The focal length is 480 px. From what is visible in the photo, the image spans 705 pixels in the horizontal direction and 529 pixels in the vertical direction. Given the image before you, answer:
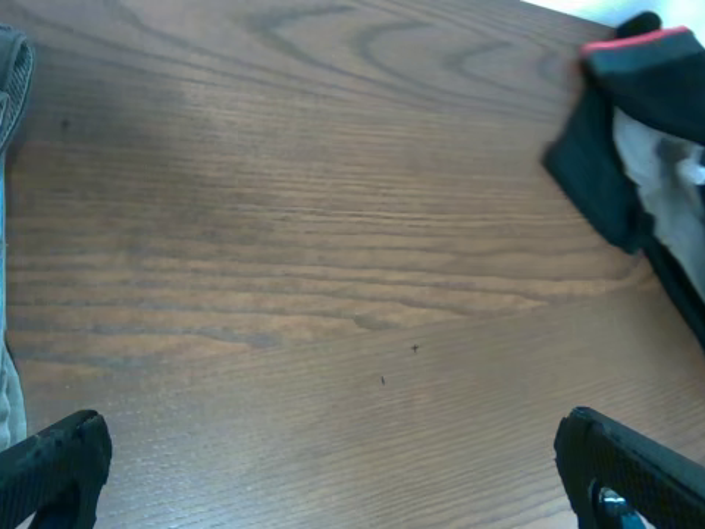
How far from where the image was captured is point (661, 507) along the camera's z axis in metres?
0.069

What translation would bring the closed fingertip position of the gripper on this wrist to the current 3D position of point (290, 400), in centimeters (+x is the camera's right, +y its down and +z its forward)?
(-3.7, 5.5, 21.7)

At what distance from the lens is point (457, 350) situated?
1.272ft

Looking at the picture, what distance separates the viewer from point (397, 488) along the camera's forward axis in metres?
0.333

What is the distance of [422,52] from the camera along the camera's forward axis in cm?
45.5

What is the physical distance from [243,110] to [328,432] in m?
0.237

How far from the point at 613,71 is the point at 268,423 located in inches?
21.31

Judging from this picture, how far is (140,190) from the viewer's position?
0.983 ft

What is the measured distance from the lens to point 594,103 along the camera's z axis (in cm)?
56.3

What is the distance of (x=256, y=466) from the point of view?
292mm

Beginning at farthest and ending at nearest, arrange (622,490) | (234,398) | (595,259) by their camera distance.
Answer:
1. (595,259)
2. (234,398)
3. (622,490)

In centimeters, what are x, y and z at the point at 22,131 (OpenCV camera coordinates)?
(-19.6, -7.9, 27.5)

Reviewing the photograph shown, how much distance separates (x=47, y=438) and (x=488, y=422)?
1.185ft

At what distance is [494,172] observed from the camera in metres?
0.461

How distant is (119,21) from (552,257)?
418mm

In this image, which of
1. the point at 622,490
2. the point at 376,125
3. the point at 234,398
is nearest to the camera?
the point at 622,490

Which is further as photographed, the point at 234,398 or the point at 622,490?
the point at 234,398

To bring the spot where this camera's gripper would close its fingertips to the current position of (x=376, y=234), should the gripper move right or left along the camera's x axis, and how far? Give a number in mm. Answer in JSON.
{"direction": "right", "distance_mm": 23}

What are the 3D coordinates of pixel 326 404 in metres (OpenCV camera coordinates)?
(-0.018, 0.095, 0.324)

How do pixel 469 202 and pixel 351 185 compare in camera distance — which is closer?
pixel 351 185

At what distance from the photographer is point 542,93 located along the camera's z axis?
53.0 centimetres

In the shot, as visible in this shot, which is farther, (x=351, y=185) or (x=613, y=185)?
(x=613, y=185)

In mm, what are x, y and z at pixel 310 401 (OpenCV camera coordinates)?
(-28, 92, 319)

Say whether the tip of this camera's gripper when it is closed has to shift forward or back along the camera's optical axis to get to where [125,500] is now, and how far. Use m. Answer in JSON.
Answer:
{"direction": "forward", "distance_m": 0.160}

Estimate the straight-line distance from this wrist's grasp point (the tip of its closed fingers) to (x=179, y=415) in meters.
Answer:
0.215

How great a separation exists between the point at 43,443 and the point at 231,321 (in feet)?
0.772

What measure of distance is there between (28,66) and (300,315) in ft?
0.693
